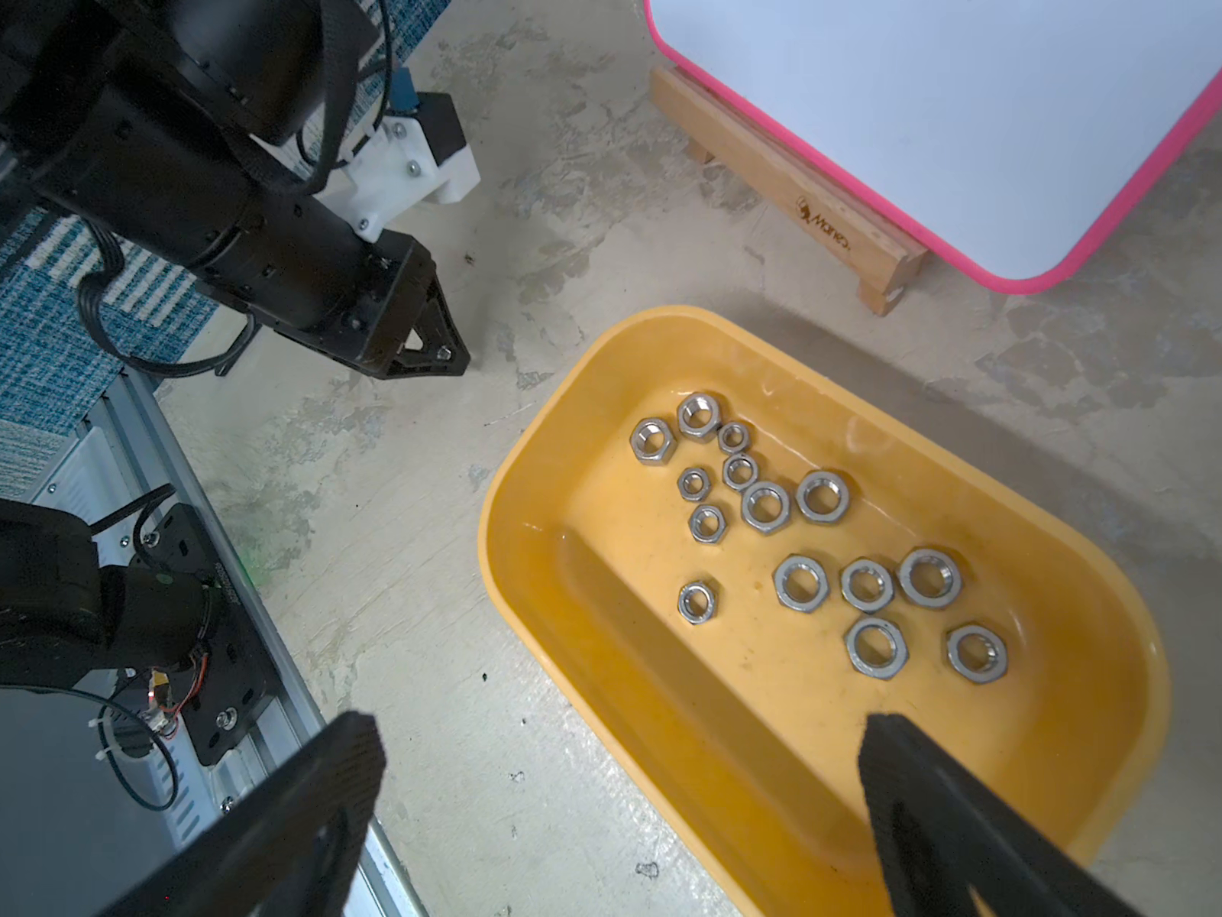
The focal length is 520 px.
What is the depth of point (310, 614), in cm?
37.0
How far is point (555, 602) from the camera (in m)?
0.278
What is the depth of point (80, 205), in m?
0.170
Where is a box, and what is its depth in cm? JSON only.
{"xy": [497, 555], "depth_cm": 25.7}
